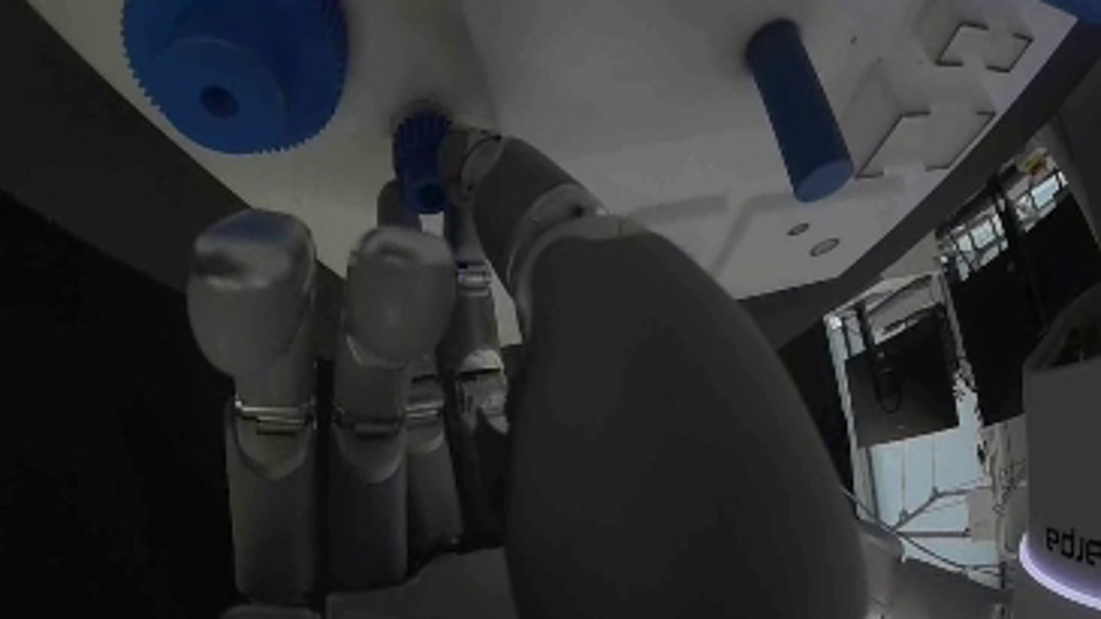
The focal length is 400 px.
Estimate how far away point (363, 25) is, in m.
0.09
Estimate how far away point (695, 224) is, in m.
0.20
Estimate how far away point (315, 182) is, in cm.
14.2
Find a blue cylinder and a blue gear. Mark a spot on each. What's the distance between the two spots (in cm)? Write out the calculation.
Blue cylinder: pixel (815, 158), depth ≈ 7.8 cm
Blue gear: pixel (227, 22), depth ≈ 6.4 cm
Difference in the image plane ≈ 13.3 cm
Depth difference = 7.8 − 6.4 = 1.4 cm
Distance = √(difference in the image plane² + depth difference²) = √(13.3² + 1.4²) = 13.4 cm
